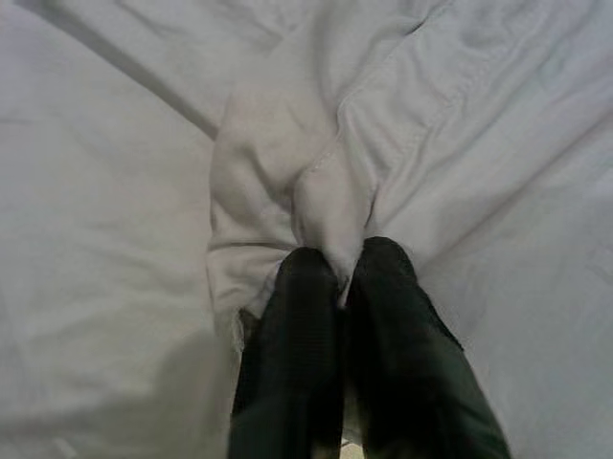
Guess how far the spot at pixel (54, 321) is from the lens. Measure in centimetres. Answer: The camera is 8.7 centimetres from the spot at pixel (54, 321).
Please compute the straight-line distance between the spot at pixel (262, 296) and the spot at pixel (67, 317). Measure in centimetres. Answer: The distance is about 4.5 centimetres.
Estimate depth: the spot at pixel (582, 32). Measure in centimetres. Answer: Approximately 10.7 centimetres.
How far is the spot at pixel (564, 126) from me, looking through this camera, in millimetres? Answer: About 102 millimetres.
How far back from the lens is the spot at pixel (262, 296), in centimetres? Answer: Maybe 9.0 centimetres.
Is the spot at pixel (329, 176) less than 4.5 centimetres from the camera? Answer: No
